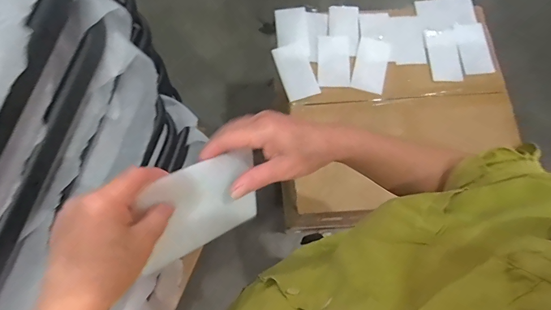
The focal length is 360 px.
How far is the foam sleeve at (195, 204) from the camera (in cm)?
34.9
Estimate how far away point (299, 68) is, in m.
0.90
